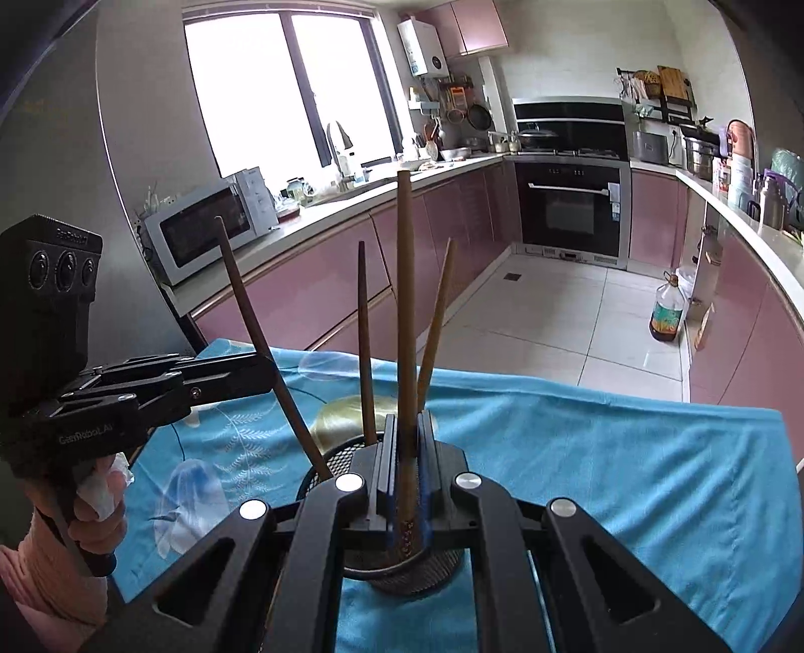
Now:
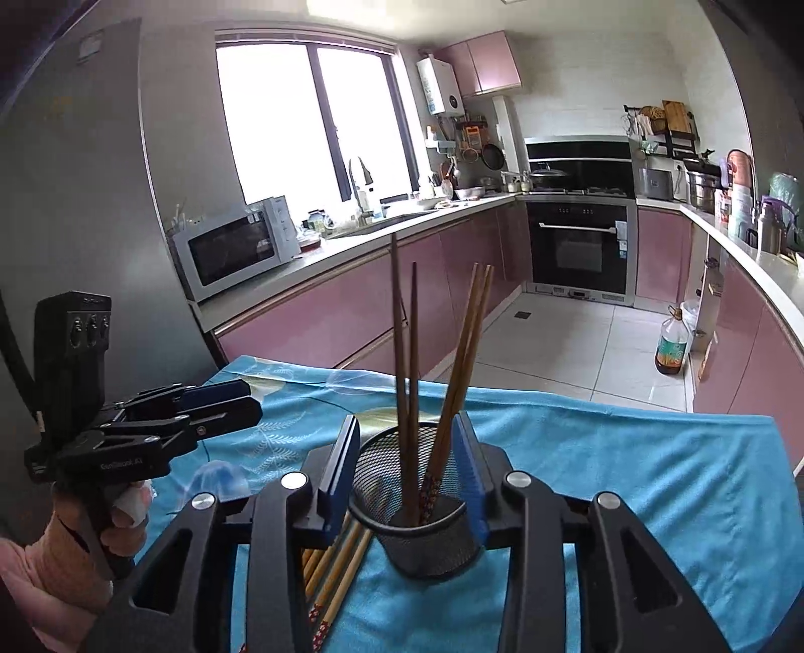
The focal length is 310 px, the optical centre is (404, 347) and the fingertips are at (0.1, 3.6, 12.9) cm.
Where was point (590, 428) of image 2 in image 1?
[586, 420]
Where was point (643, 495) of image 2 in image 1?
[643, 500]
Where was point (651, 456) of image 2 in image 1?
[653, 454]
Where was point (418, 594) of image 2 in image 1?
[393, 611]
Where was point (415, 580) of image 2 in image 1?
[391, 596]
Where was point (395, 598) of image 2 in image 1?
[369, 614]
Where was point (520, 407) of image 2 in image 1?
[507, 395]
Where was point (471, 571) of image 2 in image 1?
[450, 587]
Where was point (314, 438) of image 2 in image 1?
[284, 432]
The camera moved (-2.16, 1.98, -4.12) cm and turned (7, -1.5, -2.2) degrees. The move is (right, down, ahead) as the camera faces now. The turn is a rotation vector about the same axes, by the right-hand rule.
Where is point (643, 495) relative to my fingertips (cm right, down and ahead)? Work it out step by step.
Same point in image 1: (643, 500)
Lens distortion: too large to triangulate
Estimated depth ≈ 18.9 cm
Right of the camera ≈ 21.4 cm
Down from the camera ≈ 13.1 cm
From the fingertips = (right, down, depth) − fingertips = (21.4, 13.1, 18.9) − (0.1, 3.6, 12.9) = (21.3, 9.5, 6.0) cm
Is that point where the fingertips would close? no
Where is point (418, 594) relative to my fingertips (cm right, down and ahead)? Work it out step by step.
Same point in image 1: (393, 611)
Lens distortion: too large to triangulate
Estimated depth ≈ 17.9 cm
Right of the camera ≈ 1.1 cm
Down from the camera ≈ 18.7 cm
From the fingertips = (right, down, depth) − fingertips = (1.1, 18.7, 17.9) − (0.1, 3.6, 12.9) = (1.0, 15.1, 5.0) cm
Is that point where the fingertips would close? no
